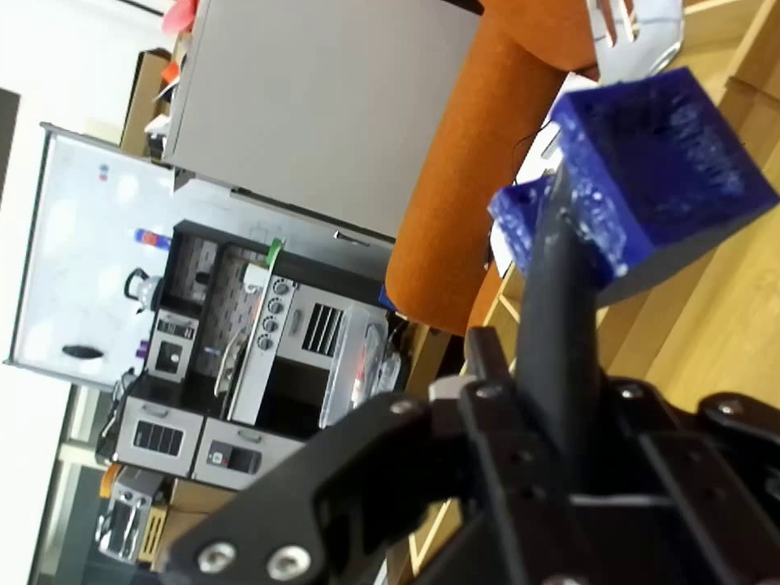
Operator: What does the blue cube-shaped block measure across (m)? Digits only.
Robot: 0.041
